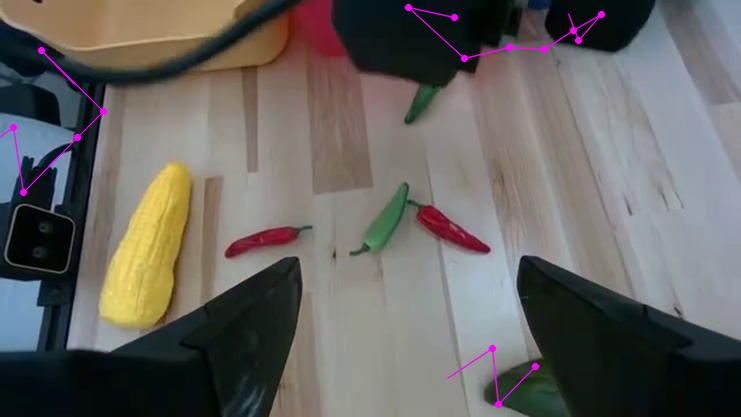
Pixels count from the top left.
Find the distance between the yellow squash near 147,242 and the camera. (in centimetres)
25.2 centimeters.
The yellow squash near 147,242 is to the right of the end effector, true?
No.
